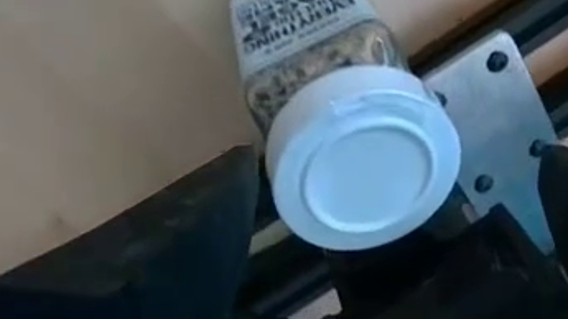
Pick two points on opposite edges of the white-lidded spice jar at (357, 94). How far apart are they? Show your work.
Physical size ≈ 3.5 cm
Edges: (267, 140), (407, 70)
Apparent size = √((407 - 267)² + (140 - 70)²) = 157 px
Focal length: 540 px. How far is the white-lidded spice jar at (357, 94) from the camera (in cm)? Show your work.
Depth = focal length · physical size / apparent size = 540 · 3.5 / 157 = 12.0 cm
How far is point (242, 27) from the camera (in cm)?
16.1
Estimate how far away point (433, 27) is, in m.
0.228
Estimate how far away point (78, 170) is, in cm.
21.9
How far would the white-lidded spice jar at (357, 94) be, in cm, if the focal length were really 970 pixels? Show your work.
Depth = focal length · physical size / apparent size = 970 · 3.5 / 157 = 21.6 cm
